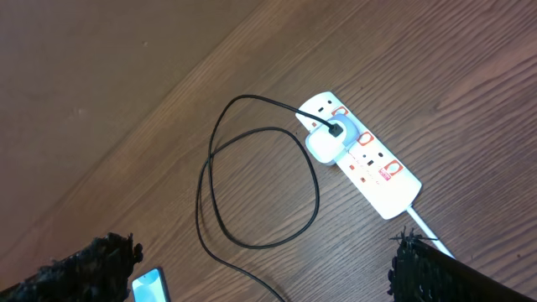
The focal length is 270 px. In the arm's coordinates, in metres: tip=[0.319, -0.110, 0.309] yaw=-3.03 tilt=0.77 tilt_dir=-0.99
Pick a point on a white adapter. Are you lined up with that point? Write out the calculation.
White adapter: pixel (387, 183)
Going straight down, the gripper lands at: (359, 226)
Error right in the image ≈ 0.041 m
Error up in the image ≈ 0.055 m
Image right, in the arm's axes = (cos(yaw), sin(yaw)) = (cos(-3.03), sin(-3.03)) = (-0.994, -0.111)
Image up, in the arm's axes = (-sin(yaw), cos(yaw)) = (0.111, -0.994)
Move = error right · image right + error up · image up = 0.041 · (-0.994, -0.111) + 0.055 · (0.111, -0.994) = (-0.035, -0.059) m
Target = tip + move = (0.319, -0.110) + (-0.035, -0.059) = (0.284, -0.169) m
Distance to move = √((-0.035)² + (-0.059)²) = 0.069 m
Lined up (within 0.02 m)? 0.069 ≥ 0.02, so no
